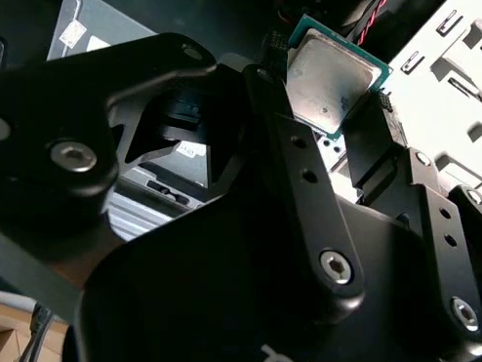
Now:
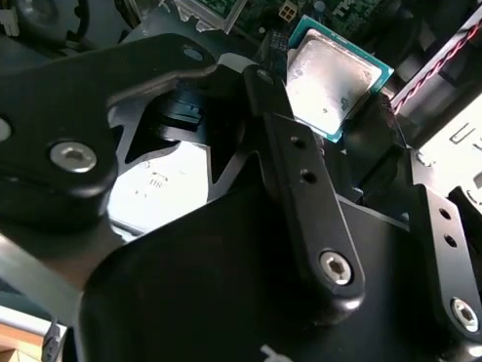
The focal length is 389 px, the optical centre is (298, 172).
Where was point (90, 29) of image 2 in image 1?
out of view
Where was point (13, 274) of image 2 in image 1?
on the gripper
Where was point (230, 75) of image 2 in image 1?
on the gripper
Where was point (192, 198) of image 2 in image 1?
hidden
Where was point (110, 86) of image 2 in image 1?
on the gripper
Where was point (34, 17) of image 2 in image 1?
out of view
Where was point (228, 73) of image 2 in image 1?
on the gripper
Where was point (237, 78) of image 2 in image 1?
on the gripper
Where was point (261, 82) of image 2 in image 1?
on the gripper
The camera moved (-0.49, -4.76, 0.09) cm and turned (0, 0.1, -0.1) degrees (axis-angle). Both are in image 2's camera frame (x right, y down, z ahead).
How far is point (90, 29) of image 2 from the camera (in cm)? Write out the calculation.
Match in image 1: out of view, so can't triangulate
Estimated depth ≈ 30.5 cm
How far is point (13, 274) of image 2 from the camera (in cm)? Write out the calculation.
Match in image 1: it moves with the camera, so can't triangulate
Estimated depth ≈ 6.6 cm
